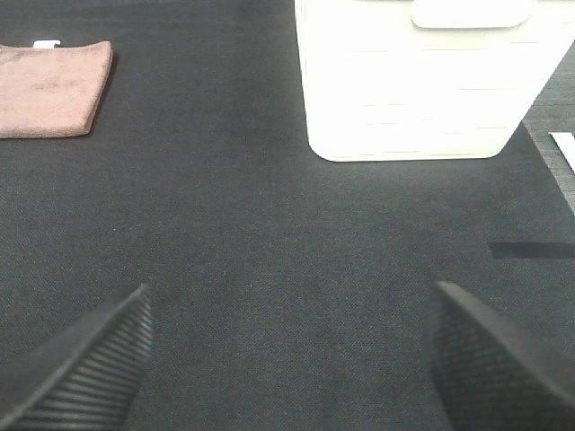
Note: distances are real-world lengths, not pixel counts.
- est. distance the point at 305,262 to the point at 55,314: 210 mm.
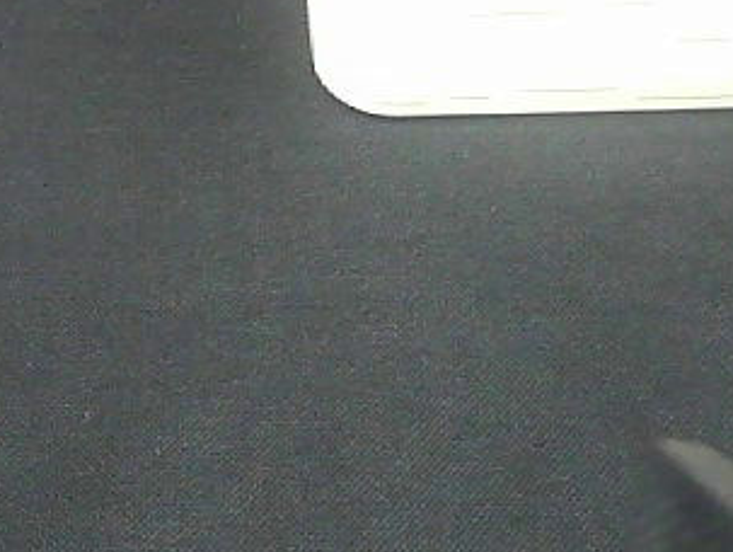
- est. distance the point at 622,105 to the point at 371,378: 163 mm.
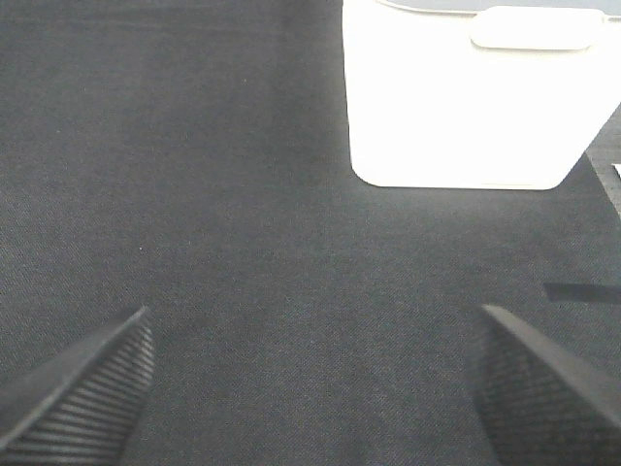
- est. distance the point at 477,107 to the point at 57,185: 387 mm.
